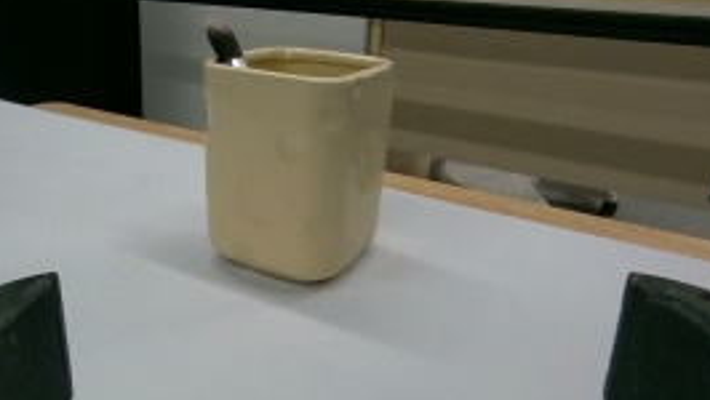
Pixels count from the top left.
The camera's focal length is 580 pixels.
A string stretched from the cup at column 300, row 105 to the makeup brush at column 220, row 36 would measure 6.7cm.
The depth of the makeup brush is 29.2cm.
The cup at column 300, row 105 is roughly 9.3cm across.
